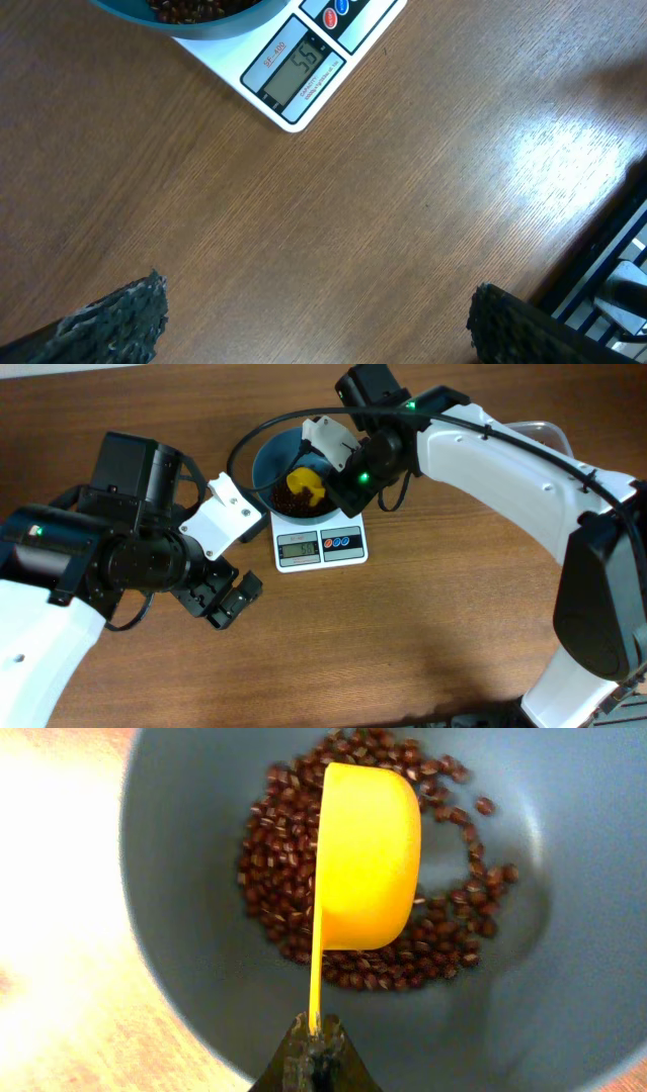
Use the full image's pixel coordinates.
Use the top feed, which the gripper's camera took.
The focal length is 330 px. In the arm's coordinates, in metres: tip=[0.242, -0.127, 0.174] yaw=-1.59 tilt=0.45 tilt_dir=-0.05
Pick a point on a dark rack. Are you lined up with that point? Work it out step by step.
Dark rack: pixel (589, 271)
Where the gripper would land: (319, 220)
Error right in the picture ≈ 0.230 m
Error up in the picture ≈ -0.041 m
Picture right, in the arm's axes = (cos(yaw), sin(yaw)) = (cos(-1.59), sin(-1.59)) = (-0.019, -1.000)
Picture up, in the arm's axes = (-sin(yaw), cos(yaw)) = (1.000, -0.019)
Move = error right * picture right + error up * picture up = 0.230 * (-0.019, -1.000) + (-0.041) * (1.000, -0.019) = (-0.045, -0.229) m
New position = tip + move = (0.242, -0.127) + (-0.045, -0.229) = (0.197, -0.356) m
Distance to move = sqrt((-0.045)^2 + (-0.229)^2) = 0.233 m
Lined up (within 0.02 m)? 0.233 >= 0.02, so no
